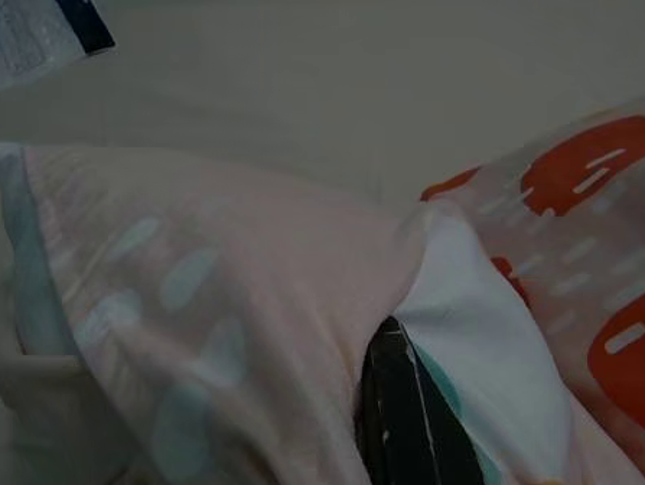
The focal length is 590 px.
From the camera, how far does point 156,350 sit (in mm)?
92

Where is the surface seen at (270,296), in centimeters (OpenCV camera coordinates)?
(-0.8, 0.8, 9.2)

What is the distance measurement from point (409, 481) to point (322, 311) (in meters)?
0.032

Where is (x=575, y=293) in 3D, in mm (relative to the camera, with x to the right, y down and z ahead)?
(97, 20, 230)

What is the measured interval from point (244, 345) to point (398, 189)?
57.3 cm

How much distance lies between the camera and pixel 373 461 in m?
0.072

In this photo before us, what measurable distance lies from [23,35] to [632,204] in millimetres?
806

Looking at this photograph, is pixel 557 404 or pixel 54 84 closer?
pixel 557 404

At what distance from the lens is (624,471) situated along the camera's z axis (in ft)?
0.505

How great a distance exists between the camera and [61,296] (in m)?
0.119

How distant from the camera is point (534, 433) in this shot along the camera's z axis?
115 mm

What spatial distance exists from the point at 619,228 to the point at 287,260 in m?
0.179

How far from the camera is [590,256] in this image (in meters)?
0.237

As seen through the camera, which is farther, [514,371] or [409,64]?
[409,64]

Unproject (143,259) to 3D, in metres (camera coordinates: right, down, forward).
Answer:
(-0.036, 0.003, 0.118)

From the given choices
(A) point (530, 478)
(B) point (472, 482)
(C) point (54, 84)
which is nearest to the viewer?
(B) point (472, 482)

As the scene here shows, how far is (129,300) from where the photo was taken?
0.109 metres

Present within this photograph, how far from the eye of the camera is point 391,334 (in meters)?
0.093

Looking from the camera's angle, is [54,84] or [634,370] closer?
[634,370]

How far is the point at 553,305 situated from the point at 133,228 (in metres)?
0.168

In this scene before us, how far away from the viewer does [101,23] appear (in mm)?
808

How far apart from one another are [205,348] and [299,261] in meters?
0.026

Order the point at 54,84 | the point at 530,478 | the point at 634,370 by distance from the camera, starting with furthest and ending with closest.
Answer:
1. the point at 54,84
2. the point at 634,370
3. the point at 530,478
